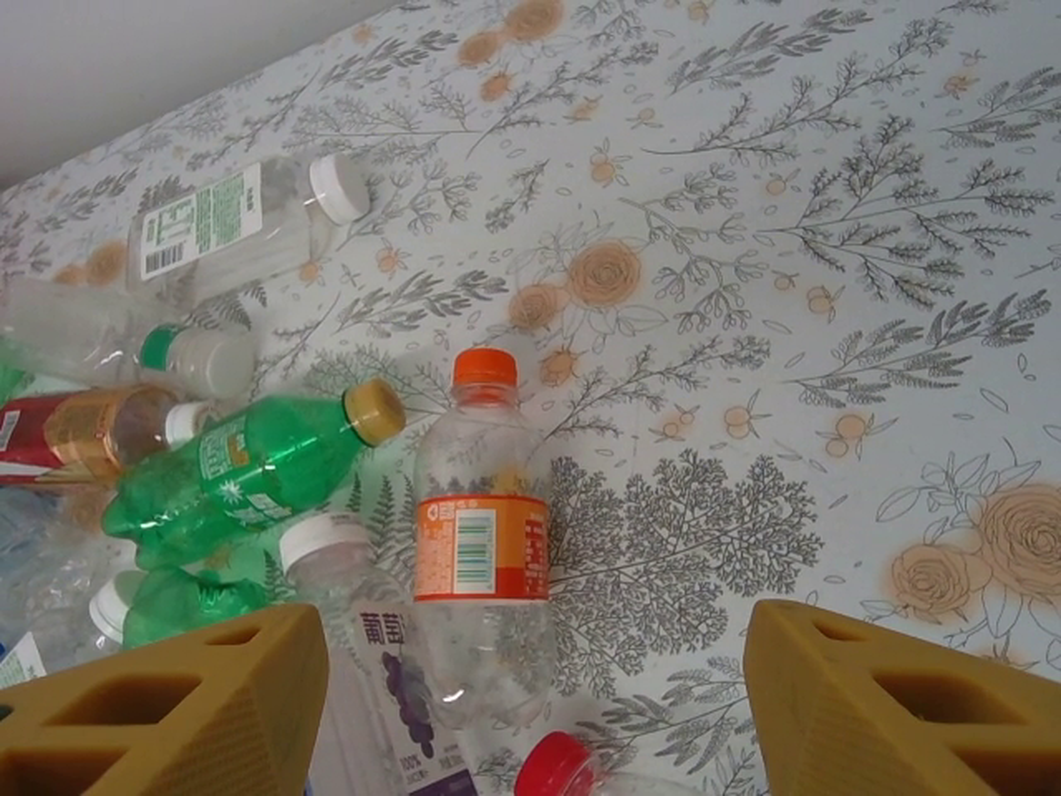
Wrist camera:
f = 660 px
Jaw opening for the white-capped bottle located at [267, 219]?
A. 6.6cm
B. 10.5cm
A
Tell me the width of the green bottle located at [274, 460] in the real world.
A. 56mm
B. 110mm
A
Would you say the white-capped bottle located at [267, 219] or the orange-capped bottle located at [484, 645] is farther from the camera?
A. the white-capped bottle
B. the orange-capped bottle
A
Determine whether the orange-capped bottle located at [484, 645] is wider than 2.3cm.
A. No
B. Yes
B
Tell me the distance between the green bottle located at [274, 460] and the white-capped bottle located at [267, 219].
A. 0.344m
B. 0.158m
B
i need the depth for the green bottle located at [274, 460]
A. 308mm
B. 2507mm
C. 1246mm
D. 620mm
A
